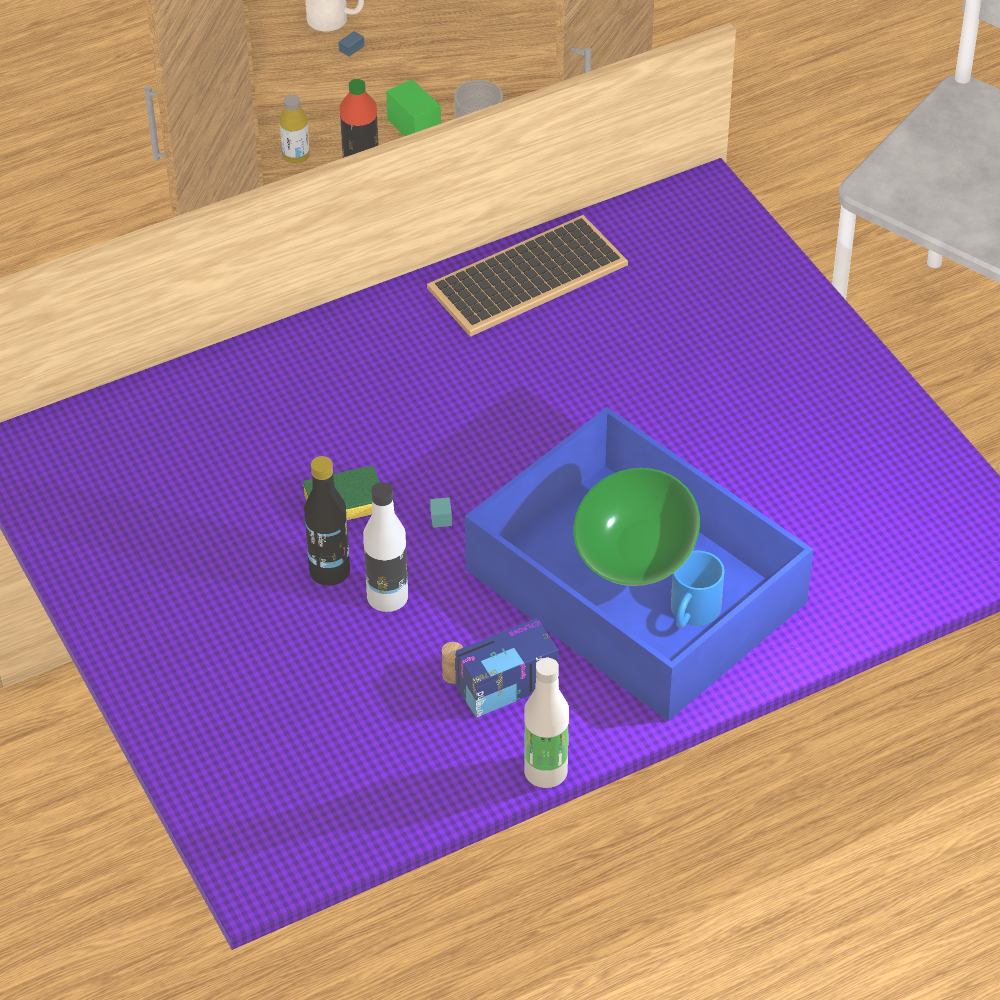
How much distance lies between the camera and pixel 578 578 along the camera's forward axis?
13.566 ft

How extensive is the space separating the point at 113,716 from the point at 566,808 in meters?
0.936

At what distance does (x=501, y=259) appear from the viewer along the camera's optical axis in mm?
4564

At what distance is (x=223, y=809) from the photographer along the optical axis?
12.688 feet

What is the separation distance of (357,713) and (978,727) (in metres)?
1.250

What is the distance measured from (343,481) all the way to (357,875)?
27.01 inches

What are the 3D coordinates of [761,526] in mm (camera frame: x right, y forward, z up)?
(376, 4065, -38)

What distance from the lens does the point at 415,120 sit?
5.201 metres

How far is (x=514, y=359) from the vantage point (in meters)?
4.437

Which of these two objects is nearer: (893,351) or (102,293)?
(102,293)

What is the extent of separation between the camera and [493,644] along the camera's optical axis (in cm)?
395.6

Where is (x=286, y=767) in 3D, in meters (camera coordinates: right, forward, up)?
(-0.295, 3.914, -0.370)

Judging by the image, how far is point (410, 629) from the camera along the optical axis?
407.6cm

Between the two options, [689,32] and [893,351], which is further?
[689,32]

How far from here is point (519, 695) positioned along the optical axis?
3982 mm

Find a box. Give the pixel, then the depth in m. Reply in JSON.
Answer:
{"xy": [502, 666], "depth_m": 3.930}

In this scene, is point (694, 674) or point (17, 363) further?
point (17, 363)

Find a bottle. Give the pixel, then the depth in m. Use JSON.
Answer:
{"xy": [385, 553], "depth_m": 4.001}

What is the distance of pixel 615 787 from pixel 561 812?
0.336 ft
